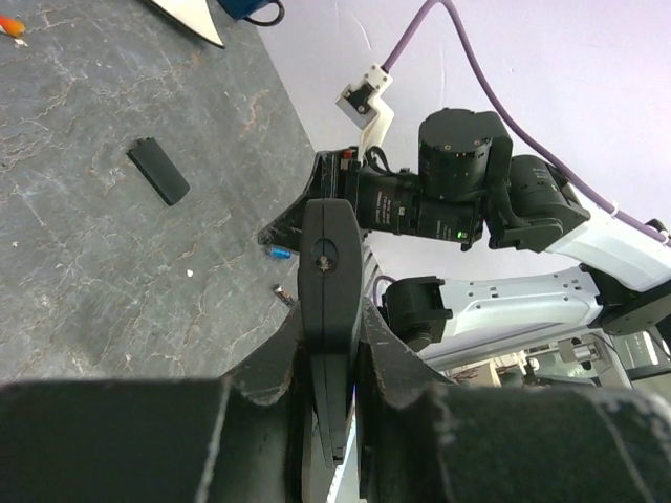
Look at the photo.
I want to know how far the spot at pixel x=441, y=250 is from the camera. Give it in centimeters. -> approximately 83.2cm
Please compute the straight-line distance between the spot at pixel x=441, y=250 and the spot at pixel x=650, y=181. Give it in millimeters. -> approximately 376mm
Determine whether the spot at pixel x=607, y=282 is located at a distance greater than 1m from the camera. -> no
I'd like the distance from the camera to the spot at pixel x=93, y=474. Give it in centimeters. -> approximately 2.9cm
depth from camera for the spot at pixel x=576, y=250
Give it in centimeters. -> approximately 40.9cm
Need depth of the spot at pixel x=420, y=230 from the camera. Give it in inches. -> approximately 14.8in
